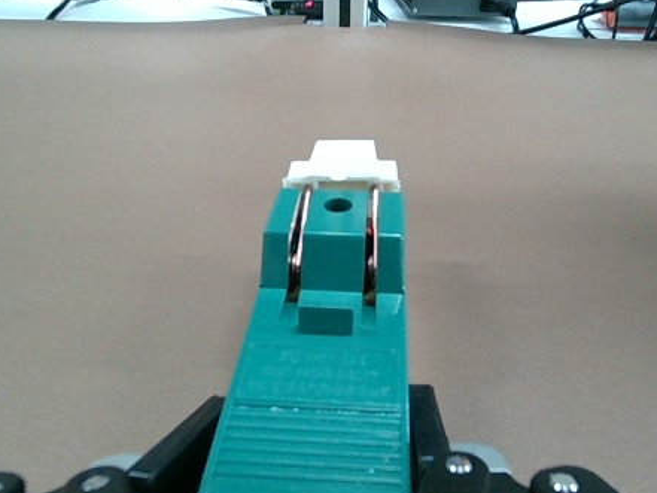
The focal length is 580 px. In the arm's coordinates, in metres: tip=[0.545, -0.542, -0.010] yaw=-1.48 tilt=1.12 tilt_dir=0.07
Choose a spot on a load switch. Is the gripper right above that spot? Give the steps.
Load switch: pixel (322, 374)
Going straight down, the gripper lands at: (318, 418)
Error right in the image ≈ 0.002 m
Error up in the image ≈ -0.012 m (measured parallel to the ground, though from here the point appears above the landing spot)
Image right, in the arm's axes = (cos(yaw), sin(yaw)) = (cos(-1.48), sin(-1.48)) = (0.091, -0.996)
Image up, in the arm's axes = (-sin(yaw), cos(yaw)) = (0.996, 0.091)
Move = error right * image right + error up * image up = 0.002 * (0.091, -0.996) + (-0.012) * (0.996, 0.091) = (-0.012, -0.003) m
Goal = tip + move = (0.545, -0.542) + (-0.012, -0.003) = (0.533, -0.545) m
Length of the move = sqrt((-0.012)^2 + (-0.003)^2) = 0.012 m
Lined up (within 0.02 m)? 0.012 < 0.02, so yes
